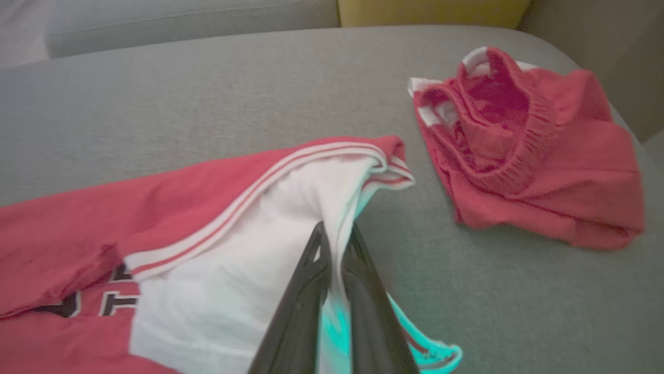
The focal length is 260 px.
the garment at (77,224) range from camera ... 17.5 centimetres
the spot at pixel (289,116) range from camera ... 23.1 centimetres
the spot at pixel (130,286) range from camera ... 16.1 centimetres
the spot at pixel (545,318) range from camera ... 16.0 centimetres
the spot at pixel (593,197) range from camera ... 15.5 centimetres
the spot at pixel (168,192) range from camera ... 17.6 centimetres
